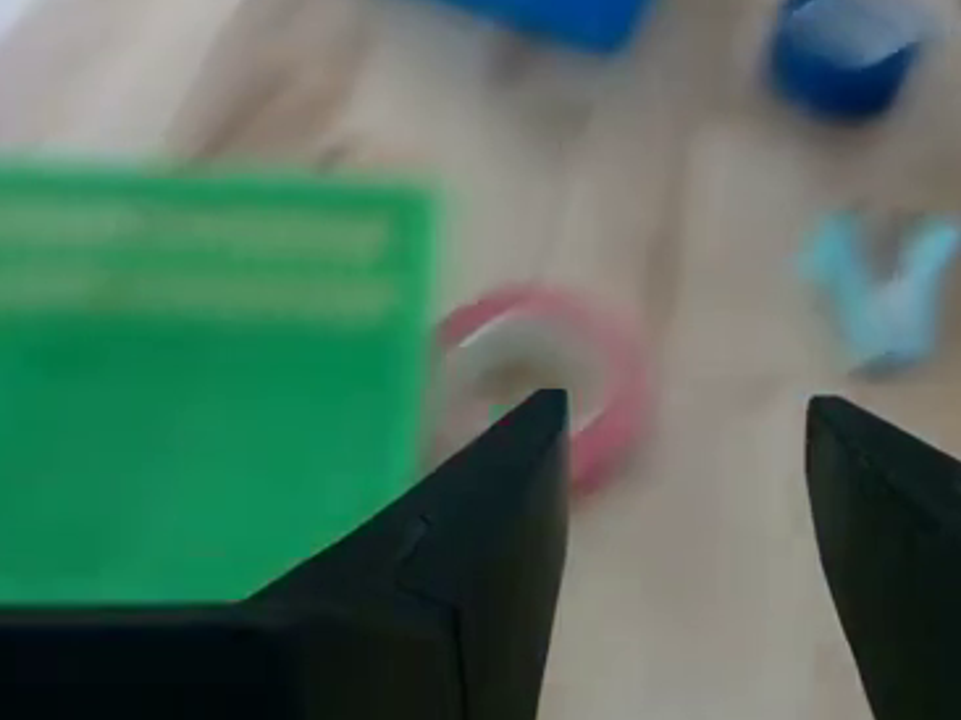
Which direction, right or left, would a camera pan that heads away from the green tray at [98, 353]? Right.
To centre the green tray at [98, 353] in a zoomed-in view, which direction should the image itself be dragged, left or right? Right.
